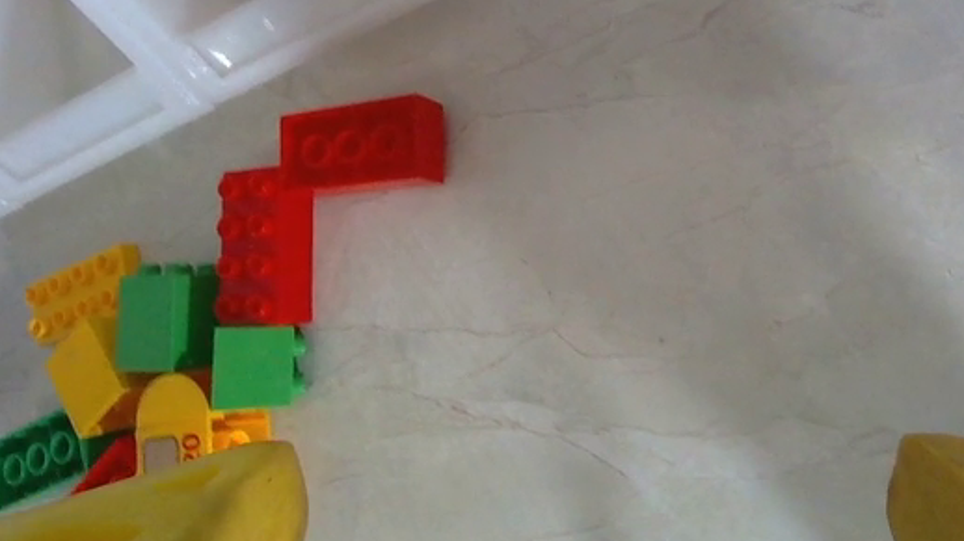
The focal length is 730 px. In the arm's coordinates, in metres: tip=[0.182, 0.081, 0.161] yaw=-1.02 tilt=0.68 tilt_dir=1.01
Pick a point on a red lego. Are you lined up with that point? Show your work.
Red lego: pixel (388, 144)
Spot straight below the gripper: (753, 372)
Gap right in the image ≈ -0.127 m
Gap up in the image ≈ 0.083 m
Image right, in the arm's axes = (cos(yaw), sin(yaw)) = (cos(-1.02), sin(-1.02)) = (0.523, -0.852)
Image up, in the arm's axes = (-sin(yaw), cos(yaw)) = (0.852, 0.523)
Move = gap right * image right + gap up * image up = -0.127 * (0.523, -0.852) + 0.083 * (0.852, 0.523) = (0.004, 0.152) m
New position = tip + move = (0.182, 0.081) + (0.004, 0.152) = (0.186, 0.233) m
Length of the move = sqrt(0.004^2 + 0.152^2) = 0.152 m
Lined up (within 0.02 m)? 0.152 >= 0.02, so no
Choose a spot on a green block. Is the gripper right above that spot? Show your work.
Green block: pixel (168, 303)
Spot straight below the gripper: (753, 372)
Gap right in the image ≈ -0.223 m
Gap up in the image ≈ 0.024 m
Image right, in the arm's axes = (cos(yaw), sin(yaw)) = (cos(-1.02), sin(-1.02)) = (0.523, -0.852)
Image up, in the arm's axes = (-sin(yaw), cos(yaw)) = (0.852, 0.523)
Move = gap right * image right + gap up * image up = -0.223 * (0.523, -0.852) + 0.024 * (0.852, 0.523) = (-0.096, 0.203) m
New position = tip + move = (0.182, 0.081) + (-0.096, 0.203) = (0.086, 0.284) m
Length of the move = sqrt((-0.096)^2 + 0.203^2) = 0.225 m
Lined up (within 0.02 m)? 0.225 >= 0.02, so no
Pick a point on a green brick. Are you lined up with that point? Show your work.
Green brick: pixel (40, 456)
Spot straight below the gripper: (753, 372)
Gap right in the image ≈ -0.313 m
Gap up in the image ≈ -0.043 m
Image right, in the arm's axes = (cos(yaw), sin(yaw)) = (cos(-1.02), sin(-1.02)) = (0.523, -0.852)
Image up, in the arm's axes = (-sin(yaw), cos(yaw)) = (0.852, 0.523)
Move = gap right * image right + gap up * image up = -0.313 * (0.523, -0.852) + (-0.043) * (0.852, 0.523) = (-0.200, 0.244) m
New position = tip + move = (0.182, 0.081) + (-0.200, 0.244) = (-0.018, 0.325) m
Length of the move = sqrt((-0.200)^2 + 0.244^2) = 0.315 m
Lined up (within 0.02 m)? 0.315 >= 0.02, so no
